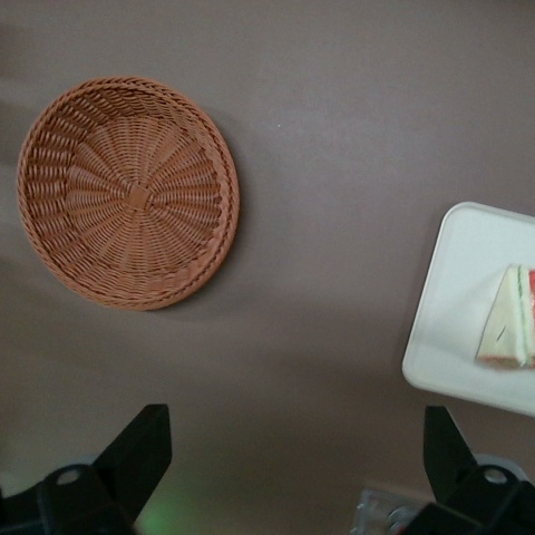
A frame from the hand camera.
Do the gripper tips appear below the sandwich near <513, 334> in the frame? Yes.
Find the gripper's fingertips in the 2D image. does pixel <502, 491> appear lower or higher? In the 2D image, pixel <502, 491> appears lower than the gripper's fingertips.
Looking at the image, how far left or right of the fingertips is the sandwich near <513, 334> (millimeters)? That's 234 mm right.
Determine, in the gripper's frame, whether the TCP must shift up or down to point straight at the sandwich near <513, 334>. Shift down.
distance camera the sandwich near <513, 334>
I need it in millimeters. 525 mm.
